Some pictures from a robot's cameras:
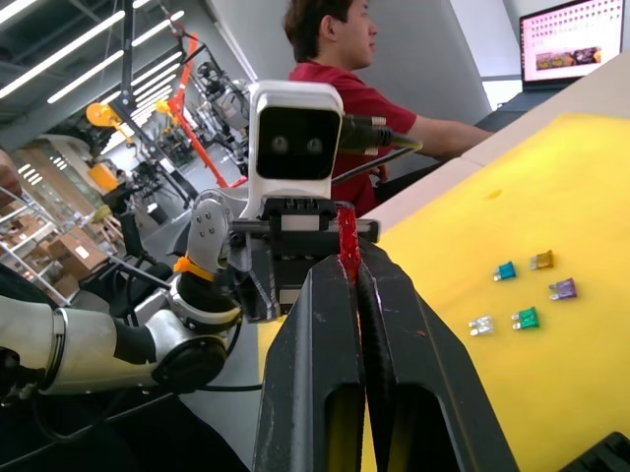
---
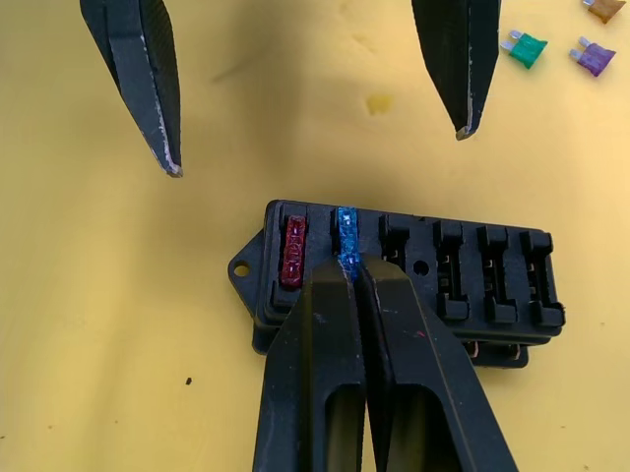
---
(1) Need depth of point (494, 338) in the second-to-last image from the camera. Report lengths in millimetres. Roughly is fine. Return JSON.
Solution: {"value_mm": 304}
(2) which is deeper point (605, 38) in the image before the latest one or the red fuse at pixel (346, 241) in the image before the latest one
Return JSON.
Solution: {"value": "point (605, 38) in the image before the latest one"}
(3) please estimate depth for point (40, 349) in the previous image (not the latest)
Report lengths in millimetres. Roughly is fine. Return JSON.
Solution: {"value_mm": 270}
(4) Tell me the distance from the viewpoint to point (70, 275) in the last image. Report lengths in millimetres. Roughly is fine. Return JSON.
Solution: {"value_mm": 120}
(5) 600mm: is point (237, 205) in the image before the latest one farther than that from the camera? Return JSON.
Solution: {"value": false}
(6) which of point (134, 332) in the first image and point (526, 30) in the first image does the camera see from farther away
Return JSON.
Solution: {"value": "point (526, 30) in the first image"}
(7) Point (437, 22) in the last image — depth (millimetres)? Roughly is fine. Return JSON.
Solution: {"value_mm": 107}
